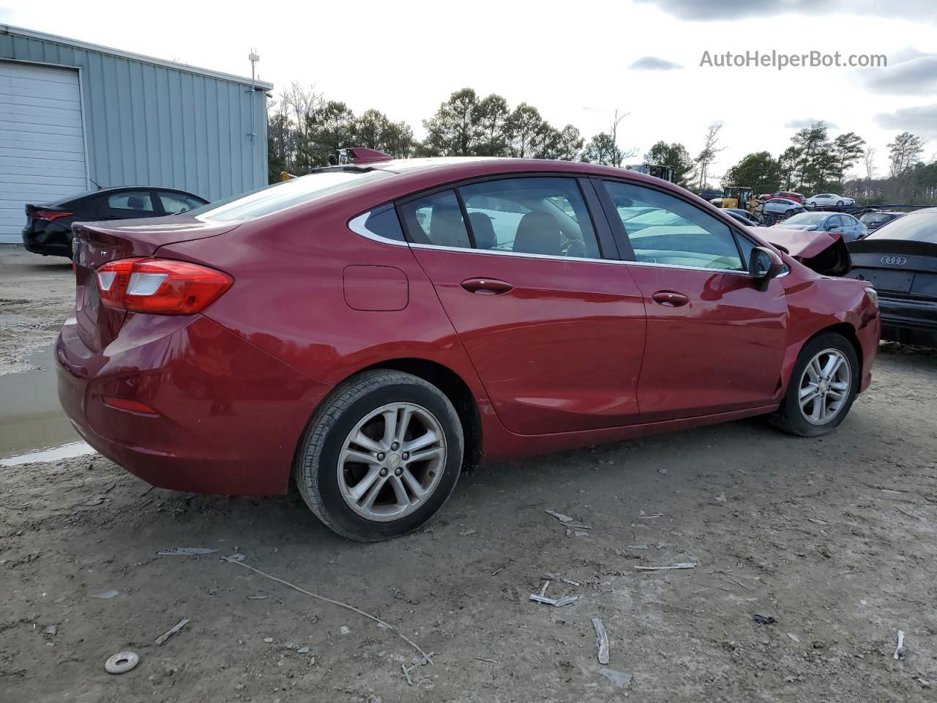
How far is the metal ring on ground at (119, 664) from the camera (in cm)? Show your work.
Edges: (104, 669), (139, 656)
True size ~ 11.2 cm
Size in pixels = sqrt((139 - 104)**2 + (669 - 656)**2) = 37 px
Focal length ~ 700 px
Distance = focal length * true size / size in pixels = 700 * 11.2 / 37 = 211.9 cm
